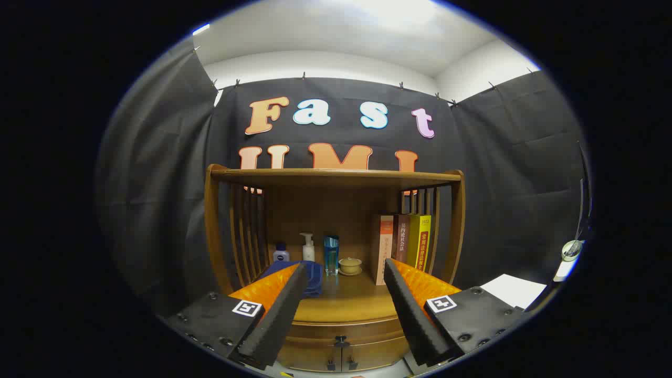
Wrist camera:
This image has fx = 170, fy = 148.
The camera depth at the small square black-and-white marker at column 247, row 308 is 5.8 centimeters.
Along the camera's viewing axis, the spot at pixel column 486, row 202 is 89.7 centimeters out.
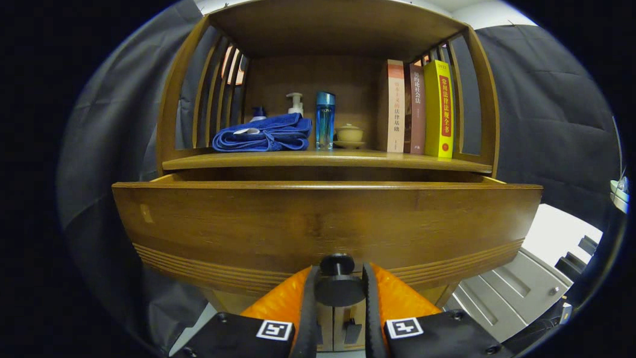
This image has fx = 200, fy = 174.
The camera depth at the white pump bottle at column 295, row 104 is 52.8 centimeters.
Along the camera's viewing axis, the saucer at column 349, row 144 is 50.6 centimeters out.
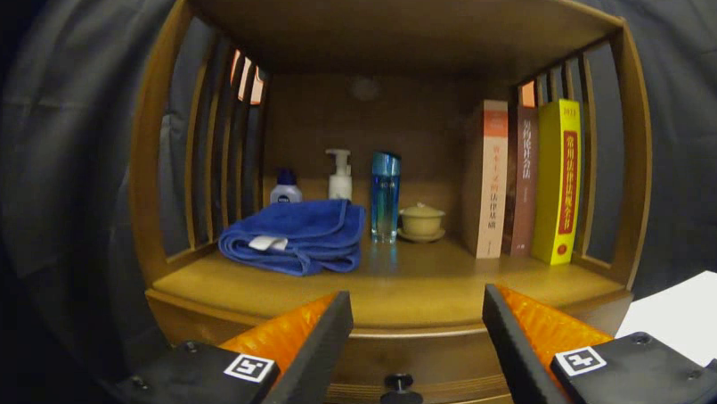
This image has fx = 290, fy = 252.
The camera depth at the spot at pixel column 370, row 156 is 56.5 centimeters.
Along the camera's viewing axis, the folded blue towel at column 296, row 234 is 36.6 centimeters out.
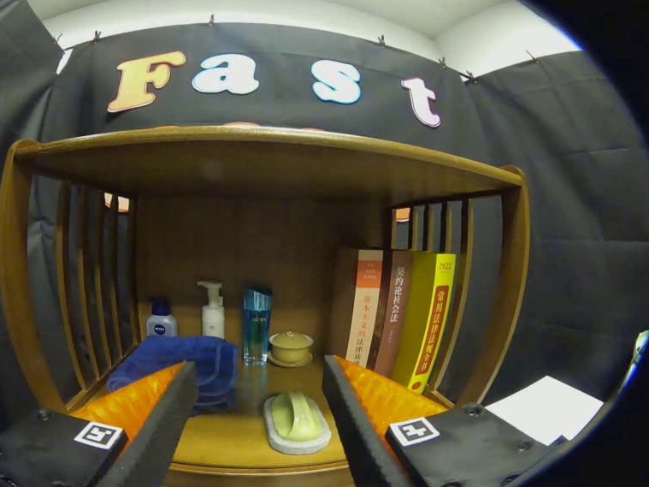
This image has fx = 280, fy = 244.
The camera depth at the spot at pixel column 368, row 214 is 59.8 centimeters.
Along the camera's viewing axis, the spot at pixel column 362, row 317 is 41.7 centimeters out.
